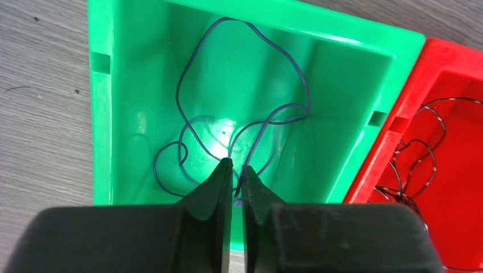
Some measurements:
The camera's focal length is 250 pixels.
**Lateral offset direction of the green bin at pixel [144, 52] relative to the TCP: left or right? Use a full sentence.**
With respect to the fingers, the green bin at pixel [144, 52] is located on the left.

**Is the red bin at pixel [453, 202] inside 10 inches of the manipulator's finger tips? True or false?**
True

**Estimate how much forward motion is left before the fingertips draw level with the green bin at pixel [144, 52]. Give it in inches. Use a full sentence.**
Looking down the gripper's axis, the fingertips are behind the green bin at pixel [144, 52] by 0.9 inches.

